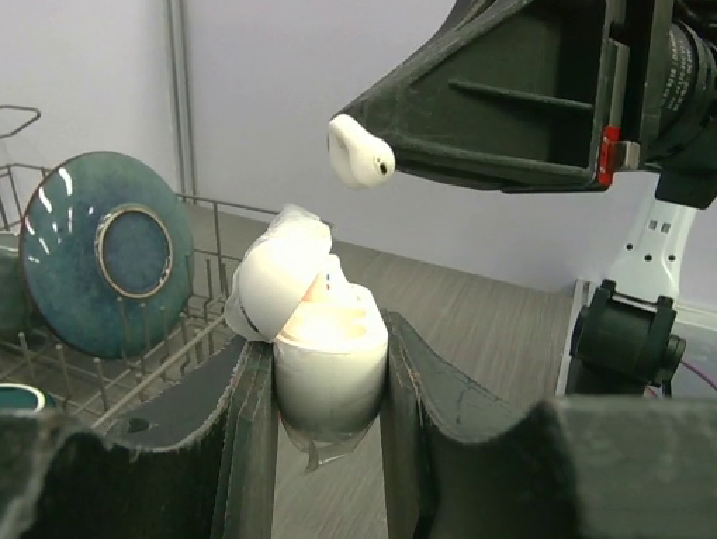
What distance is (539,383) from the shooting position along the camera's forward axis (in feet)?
2.049

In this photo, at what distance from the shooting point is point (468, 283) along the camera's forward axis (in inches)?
32.19

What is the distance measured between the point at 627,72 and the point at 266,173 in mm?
812

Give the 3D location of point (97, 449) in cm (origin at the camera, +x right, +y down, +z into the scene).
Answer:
(-2.0, 1.4, 4.1)

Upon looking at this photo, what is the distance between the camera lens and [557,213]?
786 mm

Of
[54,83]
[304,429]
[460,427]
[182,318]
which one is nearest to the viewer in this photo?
[460,427]

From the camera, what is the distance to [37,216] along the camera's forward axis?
46.2cm

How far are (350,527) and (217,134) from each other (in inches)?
28.26

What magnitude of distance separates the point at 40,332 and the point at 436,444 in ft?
1.996

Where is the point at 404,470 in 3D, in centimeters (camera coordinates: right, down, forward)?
(0.7, 3.1, 8.7)

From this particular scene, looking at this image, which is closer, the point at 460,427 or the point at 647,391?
the point at 460,427

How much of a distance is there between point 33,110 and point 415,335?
30.37 inches

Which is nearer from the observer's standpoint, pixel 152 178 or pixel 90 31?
pixel 152 178

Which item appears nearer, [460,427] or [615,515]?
[615,515]

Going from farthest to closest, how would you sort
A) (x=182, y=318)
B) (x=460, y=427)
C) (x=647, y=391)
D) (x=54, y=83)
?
(x=54, y=83)
(x=182, y=318)
(x=647, y=391)
(x=460, y=427)

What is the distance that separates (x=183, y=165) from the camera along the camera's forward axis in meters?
0.998

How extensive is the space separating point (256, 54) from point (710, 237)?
70.8cm

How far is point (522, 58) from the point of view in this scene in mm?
176

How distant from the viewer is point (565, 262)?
2.658 ft

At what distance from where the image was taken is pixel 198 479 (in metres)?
0.060

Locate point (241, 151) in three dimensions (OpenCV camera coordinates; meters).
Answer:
(-0.205, -0.206, 0.951)

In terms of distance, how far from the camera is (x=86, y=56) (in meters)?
0.770

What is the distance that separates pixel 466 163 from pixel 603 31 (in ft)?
0.202
